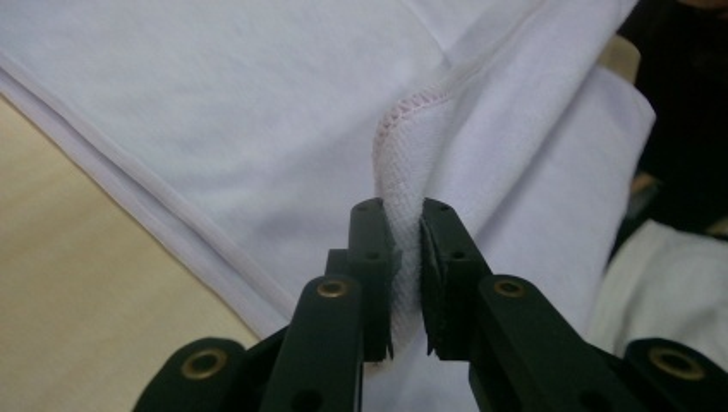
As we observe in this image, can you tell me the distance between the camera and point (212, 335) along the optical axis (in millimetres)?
133

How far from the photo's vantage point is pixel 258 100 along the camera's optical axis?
8.21 inches

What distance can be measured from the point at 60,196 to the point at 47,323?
0.171 ft

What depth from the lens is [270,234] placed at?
6.41 inches

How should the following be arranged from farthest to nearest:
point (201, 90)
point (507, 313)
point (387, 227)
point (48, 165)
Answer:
point (201, 90), point (48, 165), point (387, 227), point (507, 313)

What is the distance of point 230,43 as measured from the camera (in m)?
0.231

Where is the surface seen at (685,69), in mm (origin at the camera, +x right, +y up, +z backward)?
(324, 138, -373)

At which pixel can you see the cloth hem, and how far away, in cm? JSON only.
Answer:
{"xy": [404, 224], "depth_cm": 10.6}

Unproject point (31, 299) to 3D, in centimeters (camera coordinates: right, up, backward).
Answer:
(-11.2, -3.1, -12.5)

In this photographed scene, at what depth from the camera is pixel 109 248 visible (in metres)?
0.141

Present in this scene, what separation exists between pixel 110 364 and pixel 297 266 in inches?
2.79

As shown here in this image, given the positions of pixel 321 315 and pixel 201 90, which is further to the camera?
pixel 201 90

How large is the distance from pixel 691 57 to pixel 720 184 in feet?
0.450

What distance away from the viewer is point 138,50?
0.675 feet

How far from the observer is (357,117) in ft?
0.730

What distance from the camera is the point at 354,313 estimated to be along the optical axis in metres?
0.063

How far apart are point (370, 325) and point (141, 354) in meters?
0.093
